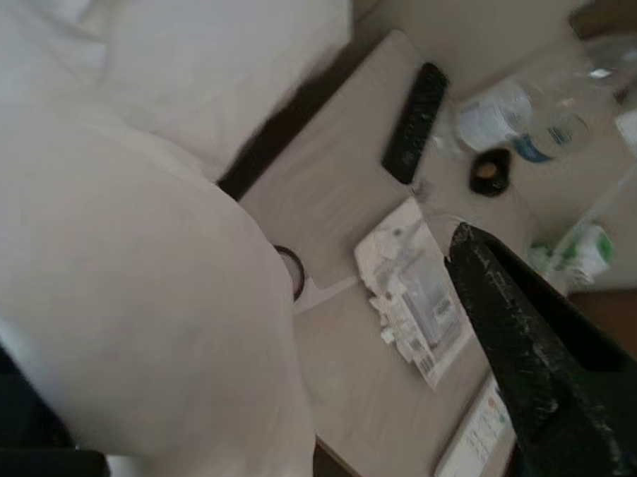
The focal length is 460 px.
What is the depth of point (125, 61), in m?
0.295
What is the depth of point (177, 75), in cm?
32.3
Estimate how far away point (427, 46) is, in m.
0.576
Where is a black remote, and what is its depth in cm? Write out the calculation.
Position in the image: (415, 123)
Edge pixels: (400, 117), (432, 129)
Size in the image = sqrt((432 - 400)**2 + (129 - 117)**2) = 34 px
Actual size ~ 4.3 cm
Distance = focal length * actual size / size in the image = 460 * 4.3 / 34 = 58.2 cm
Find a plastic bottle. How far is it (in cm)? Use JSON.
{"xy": [517, 113], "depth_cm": 49.5}
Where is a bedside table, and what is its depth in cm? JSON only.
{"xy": [340, 177], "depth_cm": 48.3}
